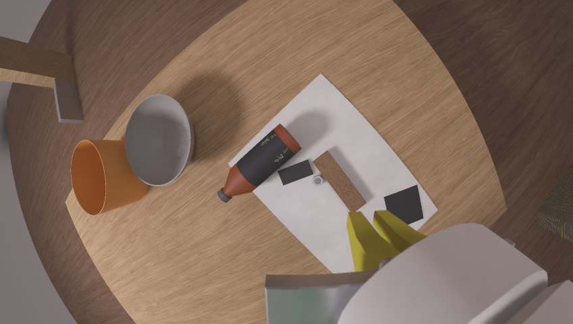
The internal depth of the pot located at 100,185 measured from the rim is 146 mm.
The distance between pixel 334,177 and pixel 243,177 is 173 mm.
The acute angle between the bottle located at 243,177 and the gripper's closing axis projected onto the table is 42°.
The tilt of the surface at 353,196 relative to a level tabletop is 0°.
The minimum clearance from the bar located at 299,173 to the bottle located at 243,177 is 11 mm.
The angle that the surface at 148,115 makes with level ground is 55°.
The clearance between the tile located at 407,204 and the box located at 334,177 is 41 mm.
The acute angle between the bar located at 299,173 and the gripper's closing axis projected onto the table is 22°.
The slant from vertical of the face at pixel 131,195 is 1°.
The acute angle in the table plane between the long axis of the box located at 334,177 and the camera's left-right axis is 52°.
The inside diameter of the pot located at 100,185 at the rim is 177 mm.
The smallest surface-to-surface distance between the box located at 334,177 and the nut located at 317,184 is 4 mm.
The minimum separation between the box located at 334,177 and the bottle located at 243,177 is 34 mm.
